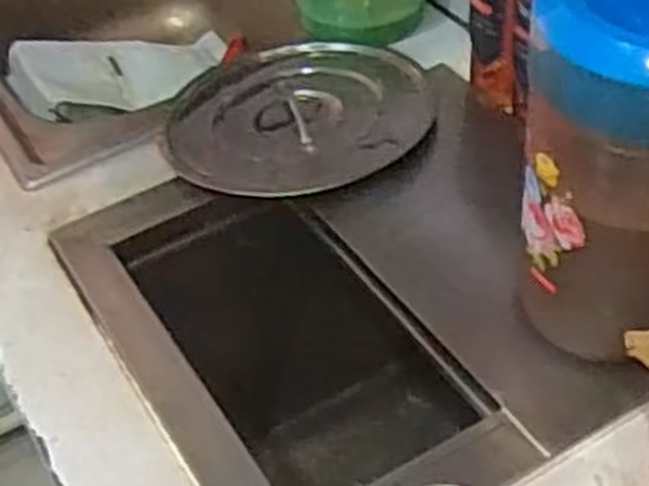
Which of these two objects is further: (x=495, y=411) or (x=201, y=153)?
(x=201, y=153)

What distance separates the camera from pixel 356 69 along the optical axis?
3.242 feet

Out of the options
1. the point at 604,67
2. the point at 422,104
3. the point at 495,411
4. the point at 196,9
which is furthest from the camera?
the point at 196,9

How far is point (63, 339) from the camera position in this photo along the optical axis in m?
0.773

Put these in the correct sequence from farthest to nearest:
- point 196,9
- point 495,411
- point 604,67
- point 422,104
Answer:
point 196,9 > point 422,104 > point 495,411 > point 604,67

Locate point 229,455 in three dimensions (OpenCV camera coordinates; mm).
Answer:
(-67, 151, 666)

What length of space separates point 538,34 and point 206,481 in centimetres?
36.8

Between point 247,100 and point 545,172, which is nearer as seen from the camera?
point 545,172

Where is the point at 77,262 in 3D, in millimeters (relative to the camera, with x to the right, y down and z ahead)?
(-217, 18, 840)

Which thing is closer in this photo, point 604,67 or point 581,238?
point 604,67

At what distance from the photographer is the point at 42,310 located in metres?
0.806

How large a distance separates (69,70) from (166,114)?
0.310 m

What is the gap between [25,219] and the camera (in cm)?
89.2

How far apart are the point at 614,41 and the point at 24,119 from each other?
68.5cm

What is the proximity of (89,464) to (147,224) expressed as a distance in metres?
0.258

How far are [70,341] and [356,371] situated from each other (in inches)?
15.90

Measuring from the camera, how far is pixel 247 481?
646 millimetres

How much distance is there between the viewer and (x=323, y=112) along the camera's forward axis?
95.1 centimetres

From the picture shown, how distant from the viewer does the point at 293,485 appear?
3.576ft

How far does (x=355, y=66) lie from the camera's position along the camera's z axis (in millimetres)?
989

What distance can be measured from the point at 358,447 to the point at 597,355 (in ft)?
1.465

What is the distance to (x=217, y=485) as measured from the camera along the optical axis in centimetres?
65.1

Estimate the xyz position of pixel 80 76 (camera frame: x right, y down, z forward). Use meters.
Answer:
(-0.311, -0.212, 1.227)
